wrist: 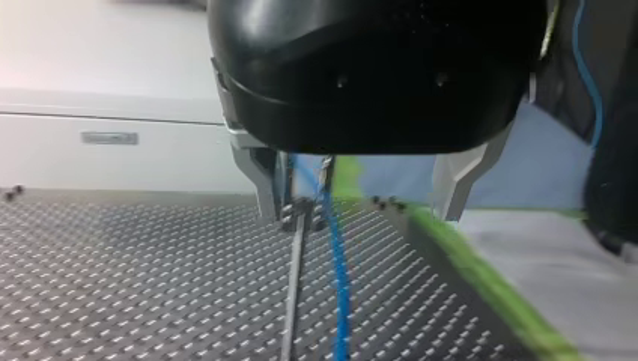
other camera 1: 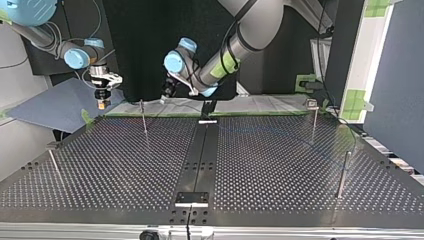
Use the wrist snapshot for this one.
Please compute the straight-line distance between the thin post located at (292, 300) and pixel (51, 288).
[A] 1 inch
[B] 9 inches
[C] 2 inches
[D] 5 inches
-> B
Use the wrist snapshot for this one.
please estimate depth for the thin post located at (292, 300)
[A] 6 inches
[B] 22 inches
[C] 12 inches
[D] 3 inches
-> C
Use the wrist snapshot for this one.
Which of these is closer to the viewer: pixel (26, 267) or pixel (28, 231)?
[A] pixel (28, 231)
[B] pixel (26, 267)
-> B
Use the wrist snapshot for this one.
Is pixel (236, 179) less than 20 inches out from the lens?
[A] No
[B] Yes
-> A
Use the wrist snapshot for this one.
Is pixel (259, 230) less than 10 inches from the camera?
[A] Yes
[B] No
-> B
